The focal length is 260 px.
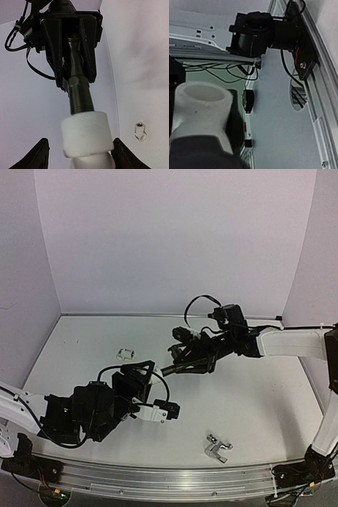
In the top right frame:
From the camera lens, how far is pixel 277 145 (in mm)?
657

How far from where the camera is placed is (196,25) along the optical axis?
1.615 feet

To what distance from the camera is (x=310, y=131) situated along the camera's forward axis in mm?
489

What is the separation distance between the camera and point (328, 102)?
17.02 inches

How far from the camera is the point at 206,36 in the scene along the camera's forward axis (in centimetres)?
50.2

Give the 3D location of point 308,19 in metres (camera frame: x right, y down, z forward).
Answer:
(0.119, -0.139, 0.536)

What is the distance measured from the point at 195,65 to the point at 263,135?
1.053 ft

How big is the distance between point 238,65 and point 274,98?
210mm

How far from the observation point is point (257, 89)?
34.55 inches

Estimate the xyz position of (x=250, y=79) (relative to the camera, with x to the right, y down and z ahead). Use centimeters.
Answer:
(-1.1, -1.9, 92.2)

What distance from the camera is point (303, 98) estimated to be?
532 millimetres

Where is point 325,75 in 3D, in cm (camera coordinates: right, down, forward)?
(12.9, -1.7, 45.1)

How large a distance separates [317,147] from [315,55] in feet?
0.56

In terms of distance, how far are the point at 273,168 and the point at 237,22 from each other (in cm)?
39.6

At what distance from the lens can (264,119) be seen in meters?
0.78

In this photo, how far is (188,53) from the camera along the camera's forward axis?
78.6 cm
